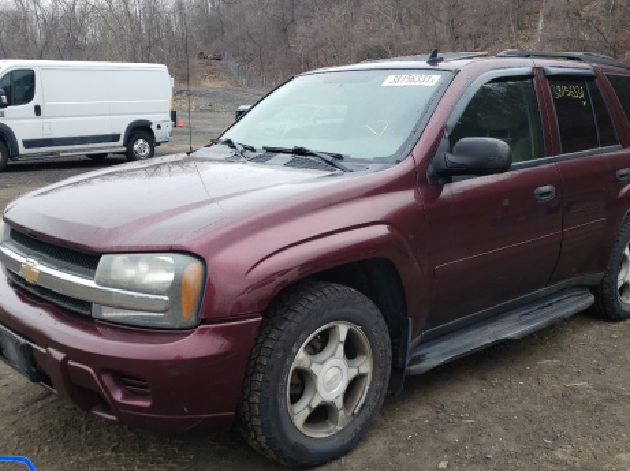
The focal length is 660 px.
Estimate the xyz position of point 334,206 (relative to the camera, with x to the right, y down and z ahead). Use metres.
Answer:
(0.08, -0.12, 2.81)

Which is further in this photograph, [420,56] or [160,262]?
[420,56]

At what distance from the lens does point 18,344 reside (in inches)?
109

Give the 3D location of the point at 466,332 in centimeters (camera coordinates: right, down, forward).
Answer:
(82, 52, 351)

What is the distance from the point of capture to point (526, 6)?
144 ft

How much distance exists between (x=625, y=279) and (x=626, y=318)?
0.30 metres

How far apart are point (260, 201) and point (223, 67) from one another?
59.0 meters

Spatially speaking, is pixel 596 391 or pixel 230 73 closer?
pixel 596 391

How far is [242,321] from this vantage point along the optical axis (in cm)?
246

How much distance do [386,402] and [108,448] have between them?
1.39m

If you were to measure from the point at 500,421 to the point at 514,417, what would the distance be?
0.09m

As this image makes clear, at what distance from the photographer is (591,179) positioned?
4016 millimetres

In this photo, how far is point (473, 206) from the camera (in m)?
3.29

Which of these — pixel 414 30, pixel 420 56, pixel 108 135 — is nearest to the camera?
pixel 420 56

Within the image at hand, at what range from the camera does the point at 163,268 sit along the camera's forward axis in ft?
7.98

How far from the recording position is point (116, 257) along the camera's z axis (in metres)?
2.48

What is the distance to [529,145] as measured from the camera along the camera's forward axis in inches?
146

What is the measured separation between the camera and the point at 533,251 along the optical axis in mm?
3672

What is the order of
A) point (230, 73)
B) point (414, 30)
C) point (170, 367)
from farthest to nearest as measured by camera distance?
1. point (230, 73)
2. point (414, 30)
3. point (170, 367)

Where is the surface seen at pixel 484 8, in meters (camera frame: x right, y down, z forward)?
(11.73, -15.68, 45.58)

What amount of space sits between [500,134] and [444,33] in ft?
147

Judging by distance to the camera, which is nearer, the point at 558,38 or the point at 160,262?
the point at 160,262

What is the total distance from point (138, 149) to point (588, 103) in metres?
11.9
